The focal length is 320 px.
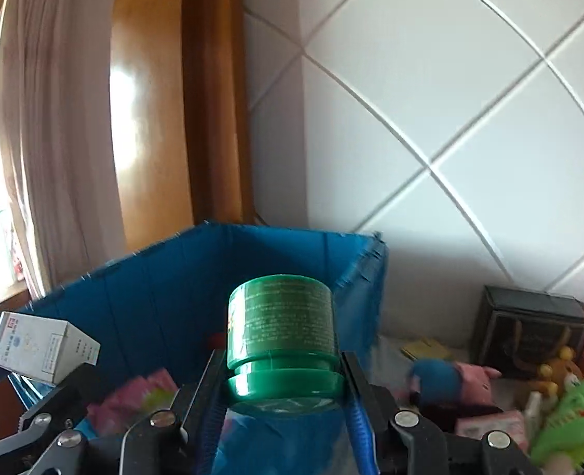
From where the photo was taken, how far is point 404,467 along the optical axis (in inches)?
2.28

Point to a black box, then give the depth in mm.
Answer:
(530, 331), 517 mm

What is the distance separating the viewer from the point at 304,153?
0.775 meters

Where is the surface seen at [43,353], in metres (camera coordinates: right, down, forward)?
(-0.113, 0.048, 0.105)

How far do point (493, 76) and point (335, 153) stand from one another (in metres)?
0.433

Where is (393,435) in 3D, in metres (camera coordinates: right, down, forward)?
(0.027, 0.050, 0.068)

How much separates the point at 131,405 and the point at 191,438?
1.253 feet

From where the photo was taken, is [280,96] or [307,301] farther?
[280,96]

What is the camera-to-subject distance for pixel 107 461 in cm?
5.6

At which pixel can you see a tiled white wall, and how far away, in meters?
[489,107], 0.567 meters

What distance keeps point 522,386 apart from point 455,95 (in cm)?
66.3

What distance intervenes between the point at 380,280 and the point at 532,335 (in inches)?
15.31

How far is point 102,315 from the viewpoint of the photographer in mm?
452

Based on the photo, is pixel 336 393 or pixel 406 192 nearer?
pixel 336 393

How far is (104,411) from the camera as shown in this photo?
32.4cm

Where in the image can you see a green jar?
[282,335]

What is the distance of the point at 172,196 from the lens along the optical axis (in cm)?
78.3

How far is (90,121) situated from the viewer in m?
1.107

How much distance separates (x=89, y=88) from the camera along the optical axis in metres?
1.067

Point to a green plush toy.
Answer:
(578, 413)

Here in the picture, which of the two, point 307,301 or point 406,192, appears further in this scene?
point 406,192
